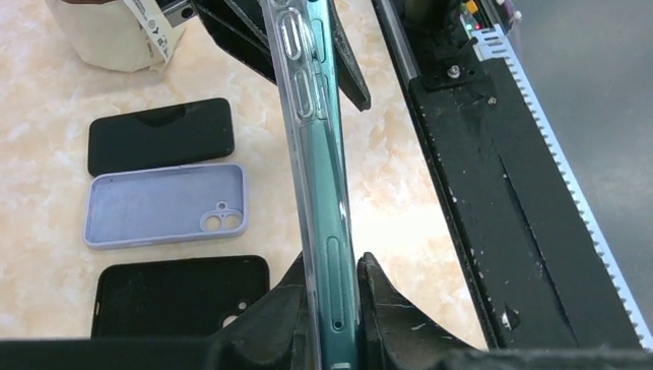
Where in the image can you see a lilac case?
[166, 203]

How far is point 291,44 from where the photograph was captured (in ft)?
0.321

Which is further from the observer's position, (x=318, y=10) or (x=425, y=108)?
(x=425, y=108)

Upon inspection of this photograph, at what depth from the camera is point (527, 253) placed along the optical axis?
40.1cm

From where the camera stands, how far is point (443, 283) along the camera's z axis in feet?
1.292

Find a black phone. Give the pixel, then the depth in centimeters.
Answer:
(162, 135), 46.0 centimeters

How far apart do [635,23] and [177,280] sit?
1.938 ft

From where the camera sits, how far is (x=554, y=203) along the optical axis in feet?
1.375

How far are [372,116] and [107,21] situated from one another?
28.0cm

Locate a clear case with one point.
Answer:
(291, 65)

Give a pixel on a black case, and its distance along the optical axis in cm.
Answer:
[180, 296], 38.7 cm

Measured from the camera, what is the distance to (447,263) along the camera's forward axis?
0.402 meters

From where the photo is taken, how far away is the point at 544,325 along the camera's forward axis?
0.372m

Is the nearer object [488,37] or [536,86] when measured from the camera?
[536,86]

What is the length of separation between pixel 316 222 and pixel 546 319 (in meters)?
0.360

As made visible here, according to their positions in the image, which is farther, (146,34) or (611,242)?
(146,34)

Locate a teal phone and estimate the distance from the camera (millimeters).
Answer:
[334, 217], 93 millimeters

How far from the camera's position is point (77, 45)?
0.477 metres

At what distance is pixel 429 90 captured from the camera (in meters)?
0.483

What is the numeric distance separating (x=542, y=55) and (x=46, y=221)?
0.557m

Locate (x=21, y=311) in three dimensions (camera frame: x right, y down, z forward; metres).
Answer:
(-0.270, 0.112, 0.387)

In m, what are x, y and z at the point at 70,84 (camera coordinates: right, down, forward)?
(-0.284, -0.111, 0.498)
